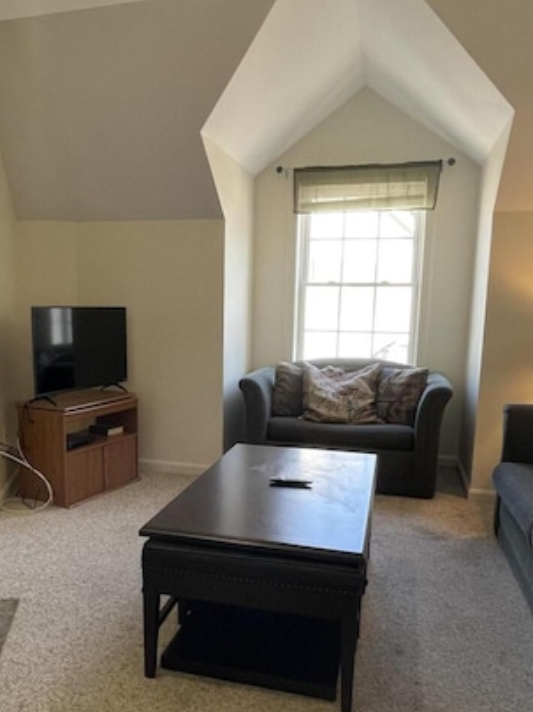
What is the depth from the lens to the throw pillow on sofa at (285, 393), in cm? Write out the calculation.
Edge pixels: (288, 362), (286, 417)
Actual span across the line of sight ≈ 40.7 cm
Apparent span = √((288 − 286)² + (417 − 362)²) = 55 px
Focal length ≈ 590 px
Distance from the camera = focal length × actual span ÷ apparent span = 590 × 40.7 ÷ 55 = 436.6 cm
